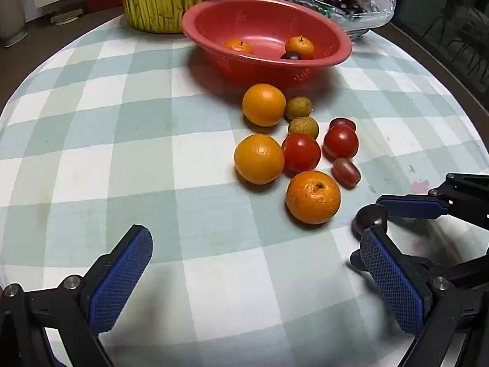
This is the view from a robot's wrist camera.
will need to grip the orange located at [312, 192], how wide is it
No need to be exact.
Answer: 38 mm.
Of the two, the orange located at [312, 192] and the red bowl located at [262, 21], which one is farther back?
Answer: The red bowl.
